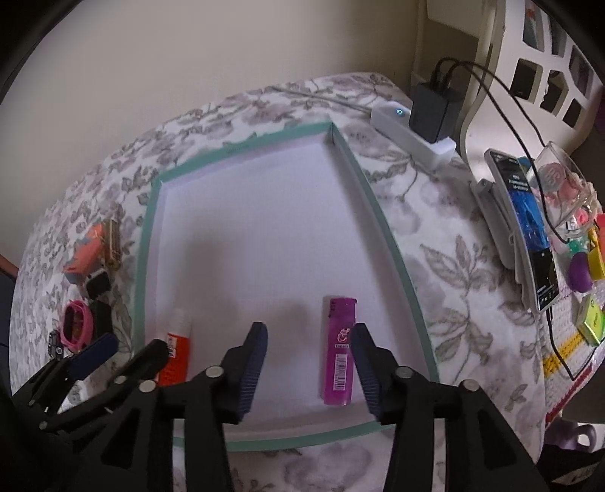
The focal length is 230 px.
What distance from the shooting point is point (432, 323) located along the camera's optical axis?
0.546ft

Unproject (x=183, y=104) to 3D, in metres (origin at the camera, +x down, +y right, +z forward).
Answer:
(-0.340, -0.257, 0.350)

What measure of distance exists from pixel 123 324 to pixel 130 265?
2.89 inches

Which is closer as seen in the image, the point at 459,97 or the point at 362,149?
the point at 459,97

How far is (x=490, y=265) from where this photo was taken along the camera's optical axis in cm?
17.6

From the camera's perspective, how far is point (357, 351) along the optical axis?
10.1cm

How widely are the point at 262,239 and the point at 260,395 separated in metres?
0.136

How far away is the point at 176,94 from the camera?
326mm

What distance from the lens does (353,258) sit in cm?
19.4

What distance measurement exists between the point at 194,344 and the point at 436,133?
12.52 inches

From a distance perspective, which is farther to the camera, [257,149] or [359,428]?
[257,149]

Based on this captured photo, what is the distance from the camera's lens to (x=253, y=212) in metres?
0.224

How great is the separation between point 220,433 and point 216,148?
33.4 centimetres

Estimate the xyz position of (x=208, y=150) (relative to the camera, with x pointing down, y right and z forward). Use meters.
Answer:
(-0.168, -0.141, 0.285)

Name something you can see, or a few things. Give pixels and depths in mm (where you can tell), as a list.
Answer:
- purple lighter [338, 352]: 156 mm
- phone [529, 235]
- tray [389, 242]: 174 mm
- bottle [177, 352]: 160 mm
- power strip [411, 132]: 219 mm

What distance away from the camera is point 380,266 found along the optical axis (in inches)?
7.40

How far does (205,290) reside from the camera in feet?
0.649

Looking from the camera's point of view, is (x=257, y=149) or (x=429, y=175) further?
(x=257, y=149)
